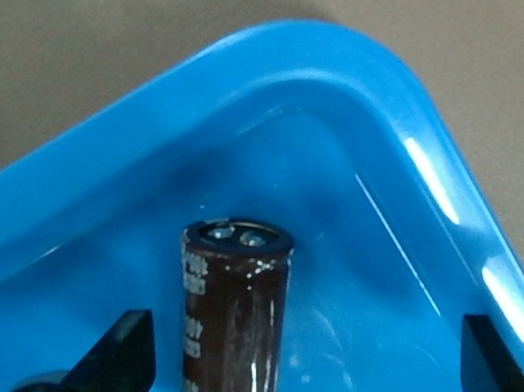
You're looking through the wrist camera. How would you move to aim straight at the dark brown cylindrical electrolytic capacitor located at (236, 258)?
Left: 1.4 cm; up: 3.8 cm
Next target the tray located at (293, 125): what gripper-frame move gets the fingertips there?
Left: 0.3 cm; up: 6.9 cm; back: 0.8 cm
Need depth of the dark brown cylindrical electrolytic capacitor from the camera.
12.4 cm
